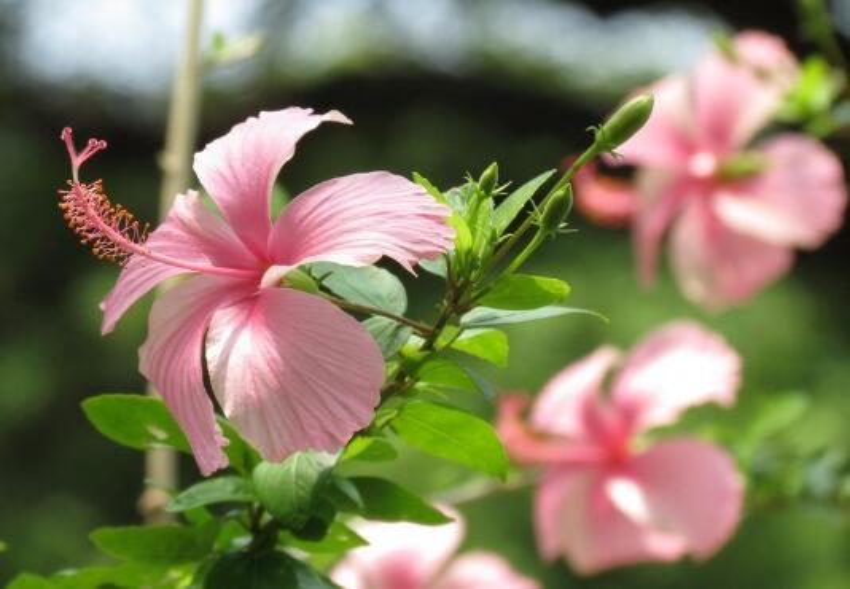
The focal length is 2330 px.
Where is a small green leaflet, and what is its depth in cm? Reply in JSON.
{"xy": [519, 315], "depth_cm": 78.8}
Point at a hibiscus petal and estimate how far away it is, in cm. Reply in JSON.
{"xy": [185, 358], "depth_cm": 76.3}
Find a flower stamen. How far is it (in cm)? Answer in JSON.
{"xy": [115, 220], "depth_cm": 80.0}
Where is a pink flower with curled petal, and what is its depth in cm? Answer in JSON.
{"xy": [242, 296], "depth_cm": 77.7}
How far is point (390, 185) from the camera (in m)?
0.75
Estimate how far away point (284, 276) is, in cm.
76.8
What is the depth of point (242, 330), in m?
0.75
